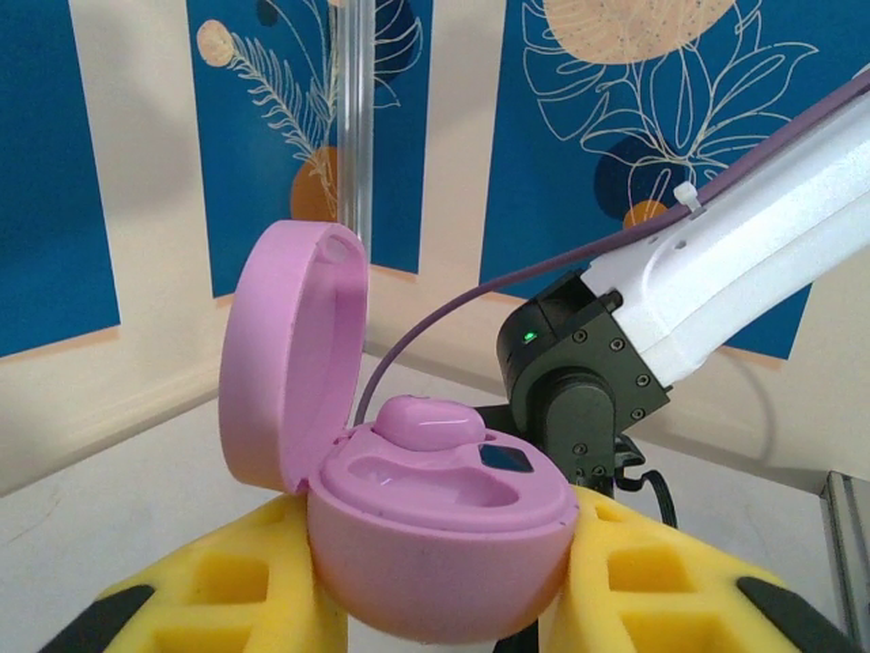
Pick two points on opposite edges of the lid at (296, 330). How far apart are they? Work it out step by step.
Real size ≈ 3.6 cm
Edges: (266, 486), (317, 223)
Size in the image = √((317 - 266)² + (486 - 223)²) = 268 px
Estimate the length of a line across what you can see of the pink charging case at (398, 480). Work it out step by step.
Real size ≈ 5.4 cm
Edges: (236, 292), (524, 625)
Size in the image = √((524 - 236)² + (625 - 292)²) = 440 px
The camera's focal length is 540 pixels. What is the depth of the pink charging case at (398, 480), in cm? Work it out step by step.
Depth = focal length · real size / size in the image = 540 · 5.4 / 440 = 6.6 cm
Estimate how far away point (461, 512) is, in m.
0.06
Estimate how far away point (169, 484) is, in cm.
54.7
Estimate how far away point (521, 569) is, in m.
0.06
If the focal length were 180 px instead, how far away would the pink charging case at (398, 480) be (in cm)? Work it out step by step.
Depth = focal length · real size / size in the image = 180 · 5.4 / 440 = 2.2 cm
